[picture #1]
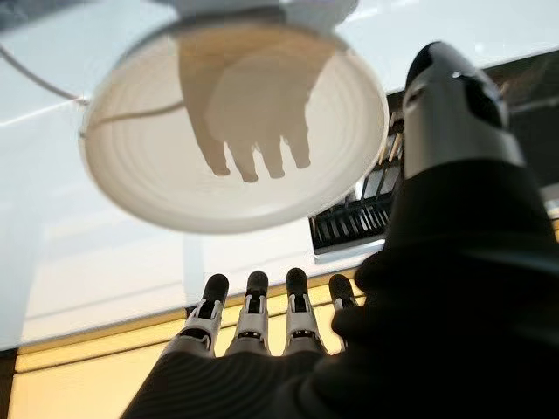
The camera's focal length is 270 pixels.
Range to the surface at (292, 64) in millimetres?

Approximately 144 millimetres.

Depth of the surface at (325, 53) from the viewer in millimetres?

Roughly 141 millimetres.

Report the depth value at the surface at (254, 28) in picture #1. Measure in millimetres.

Approximately 123 millimetres.

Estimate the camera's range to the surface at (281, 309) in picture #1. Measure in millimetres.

The camera is 614 millimetres from the surface at (281, 309) in picture #1.

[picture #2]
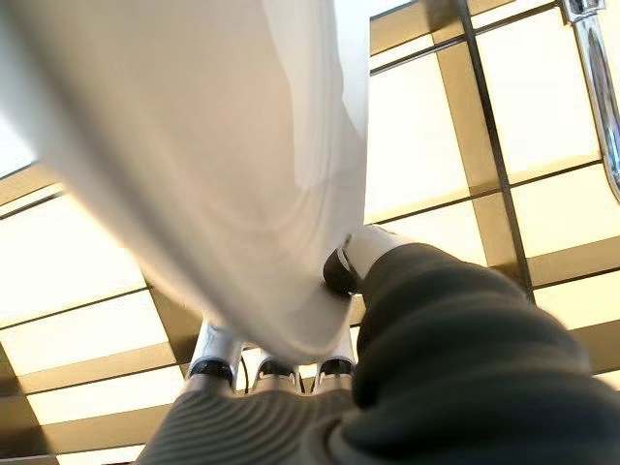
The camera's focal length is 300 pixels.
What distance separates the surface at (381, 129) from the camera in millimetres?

448 millimetres or so.

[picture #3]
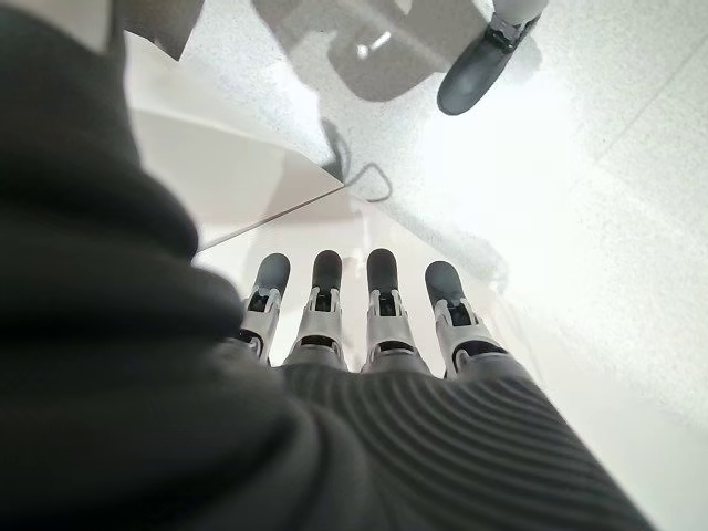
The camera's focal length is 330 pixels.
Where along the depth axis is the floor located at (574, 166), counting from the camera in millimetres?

Approximately 490 millimetres.

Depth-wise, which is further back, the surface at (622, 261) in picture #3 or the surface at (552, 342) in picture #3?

I'd go with the surface at (622, 261) in picture #3.

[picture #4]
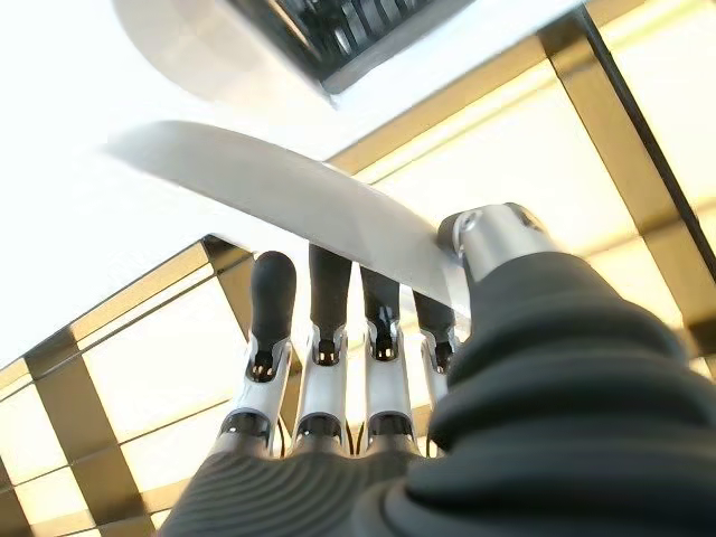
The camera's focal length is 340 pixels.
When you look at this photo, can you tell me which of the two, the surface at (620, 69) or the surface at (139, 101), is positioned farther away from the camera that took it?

The surface at (620, 69) is further away.

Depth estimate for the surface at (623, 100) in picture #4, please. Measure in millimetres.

Close to 388 millimetres.

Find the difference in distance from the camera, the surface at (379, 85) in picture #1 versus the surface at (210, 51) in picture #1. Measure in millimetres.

Looks like 36 millimetres.

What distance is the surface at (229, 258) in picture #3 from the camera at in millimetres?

The camera is 188 millimetres from the surface at (229, 258) in picture #3.

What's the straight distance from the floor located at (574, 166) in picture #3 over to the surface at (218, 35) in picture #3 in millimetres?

It's about 618 millimetres.

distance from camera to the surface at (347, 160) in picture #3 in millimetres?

Depth: 574 millimetres.

